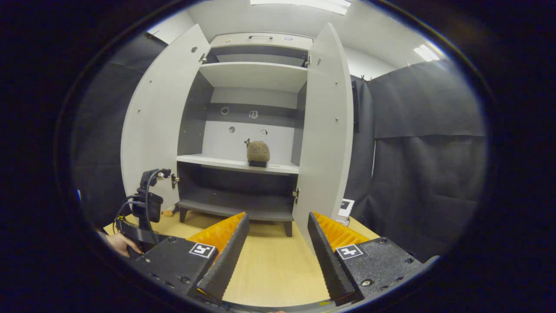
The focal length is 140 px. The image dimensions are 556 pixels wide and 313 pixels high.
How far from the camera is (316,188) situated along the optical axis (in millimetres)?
304

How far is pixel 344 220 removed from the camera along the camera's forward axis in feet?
1.751

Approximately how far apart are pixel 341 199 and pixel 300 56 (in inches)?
29.92

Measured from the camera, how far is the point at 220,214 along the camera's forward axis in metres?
0.401

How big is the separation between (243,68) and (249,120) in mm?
305

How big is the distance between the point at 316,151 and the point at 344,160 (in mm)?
121

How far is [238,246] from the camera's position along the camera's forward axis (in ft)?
0.314

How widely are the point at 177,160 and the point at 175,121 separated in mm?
164

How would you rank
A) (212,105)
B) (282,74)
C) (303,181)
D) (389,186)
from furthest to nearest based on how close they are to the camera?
(389,186)
(212,105)
(282,74)
(303,181)

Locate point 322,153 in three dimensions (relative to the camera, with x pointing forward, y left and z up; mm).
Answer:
(296, -97, 15)

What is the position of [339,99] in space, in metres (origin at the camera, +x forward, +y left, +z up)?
(0.235, -0.121, 0.136)

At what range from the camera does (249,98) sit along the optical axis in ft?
2.227

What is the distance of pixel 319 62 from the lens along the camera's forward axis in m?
0.333

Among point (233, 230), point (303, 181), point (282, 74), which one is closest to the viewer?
point (233, 230)

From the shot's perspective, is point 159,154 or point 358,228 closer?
point 159,154

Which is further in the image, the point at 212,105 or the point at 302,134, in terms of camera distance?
the point at 212,105

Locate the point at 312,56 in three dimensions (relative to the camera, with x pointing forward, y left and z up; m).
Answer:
(0.417, -0.139, 0.488)

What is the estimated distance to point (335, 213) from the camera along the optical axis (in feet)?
0.726

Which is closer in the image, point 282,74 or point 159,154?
point 159,154

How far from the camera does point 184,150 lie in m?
0.486

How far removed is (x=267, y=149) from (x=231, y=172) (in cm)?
32.6

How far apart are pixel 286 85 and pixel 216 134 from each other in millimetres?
466

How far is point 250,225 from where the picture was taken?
19.80 inches
